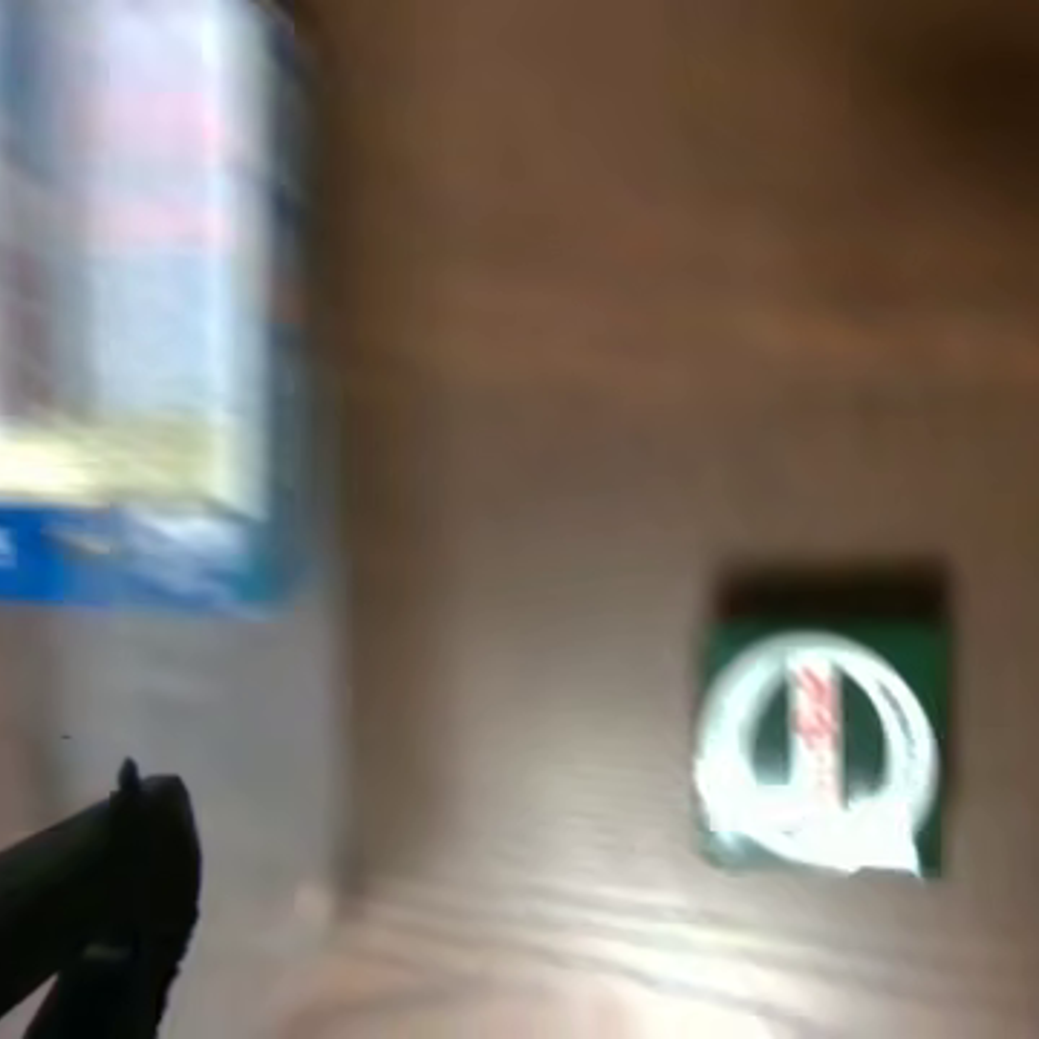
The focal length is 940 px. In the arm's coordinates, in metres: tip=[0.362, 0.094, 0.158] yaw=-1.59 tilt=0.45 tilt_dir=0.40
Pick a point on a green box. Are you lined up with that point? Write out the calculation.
Green box: at (818, 720)
Going straight down, the gripper lands at: (766, 641)
Offset right in the picture: about 0.012 m
Offset up in the picture: about -0.019 m
Picture right, in the arm's axes = (cos(yaw), sin(yaw)) = (cos(-1.59), sin(-1.59)) = (-0.019, -1.000)
Picture up, in the arm's axes = (-sin(yaw), cos(yaw)) = (1.000, -0.019)
Move = offset right * picture right + offset up * picture up = 0.012 * (-0.019, -1.000) + (-0.019) * (1.000, -0.019) = (-0.019, -0.012) m
Goal = tip + move = (0.362, 0.094) + (-0.019, -0.012) = (0.343, 0.082) m
Distance to move = sqrt((-0.019)^2 + (-0.012)^2) = 0.022 m
Lined up (within 0.02 m)? 0.022 >= 0.02, so no
